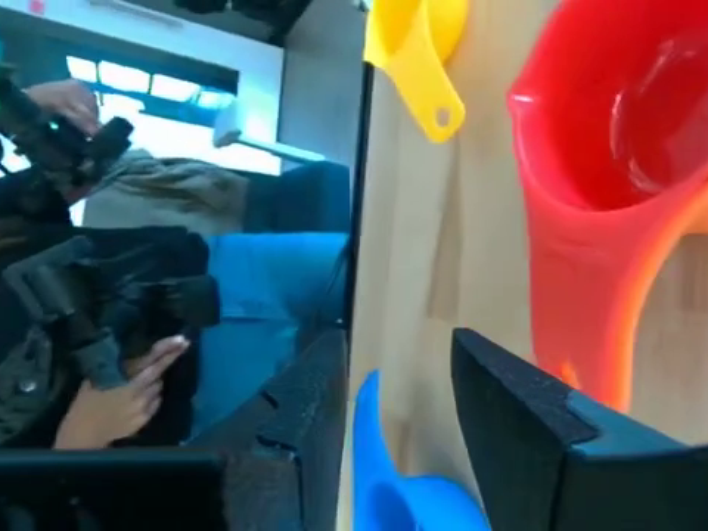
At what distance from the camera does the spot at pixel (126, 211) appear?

1.406 m

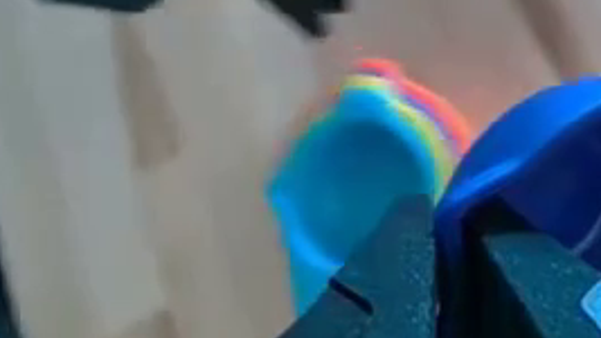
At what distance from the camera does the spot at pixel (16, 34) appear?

0.455 m

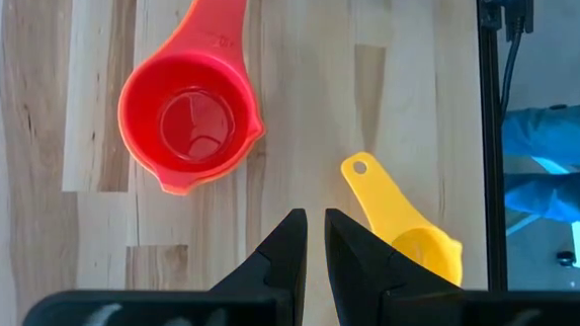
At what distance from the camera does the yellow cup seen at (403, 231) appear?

0.245 m

